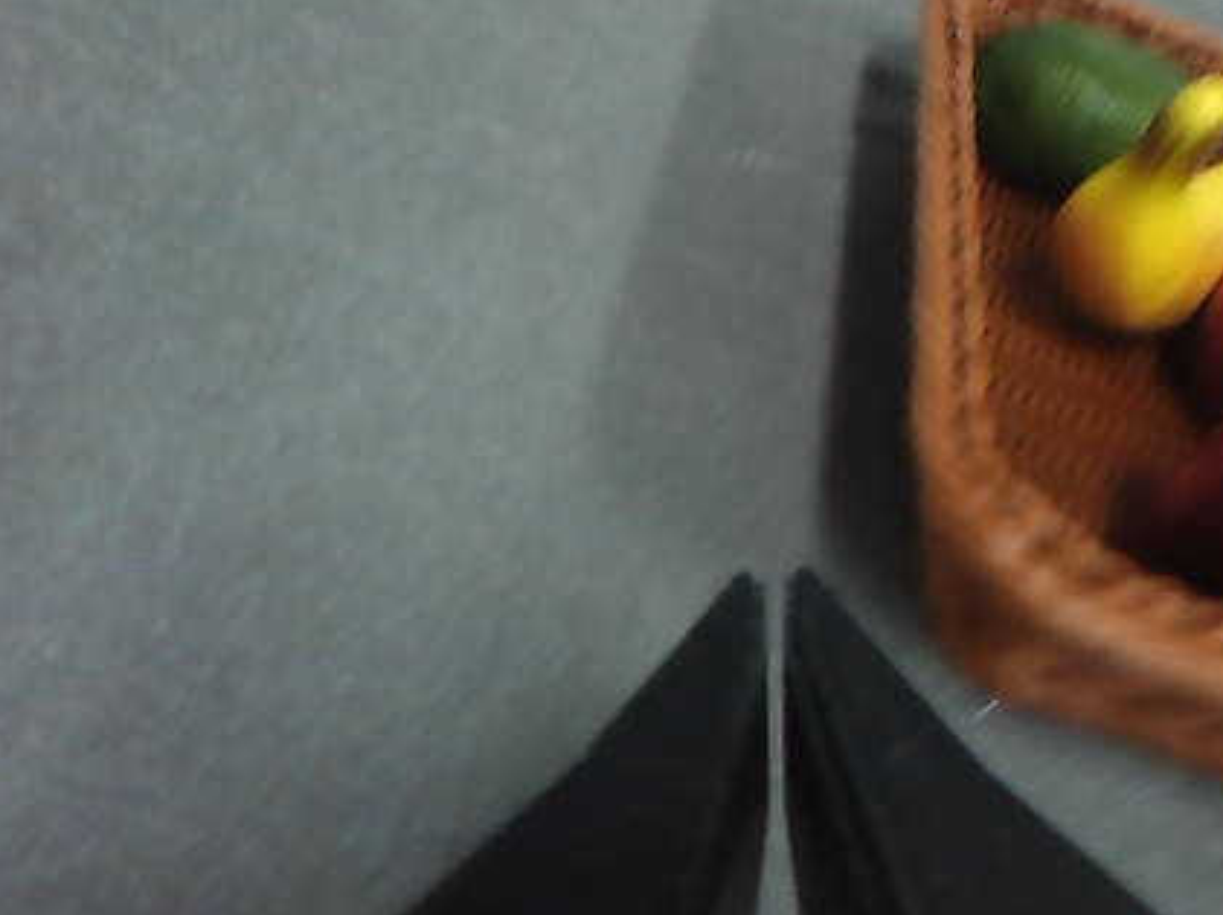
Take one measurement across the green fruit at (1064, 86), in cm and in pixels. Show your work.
Real span ≈ 6.2 cm
Endpoints: (995, 167), (1113, 31)
Apparent span = √((1113 - 995)² + (167 - 31)²) = 180 px
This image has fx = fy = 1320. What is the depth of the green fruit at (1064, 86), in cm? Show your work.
Distance = focal length · real span / apparent span = 1320 · 6.2 / 180 = 45.5 cm
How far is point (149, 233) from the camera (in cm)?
29.3
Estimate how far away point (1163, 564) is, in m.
0.306
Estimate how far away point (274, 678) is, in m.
0.230
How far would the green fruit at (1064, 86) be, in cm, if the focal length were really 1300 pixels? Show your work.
Distance = focal length · real span / apparent span = 1300 · 6.2 / 180 = 44.8 cm
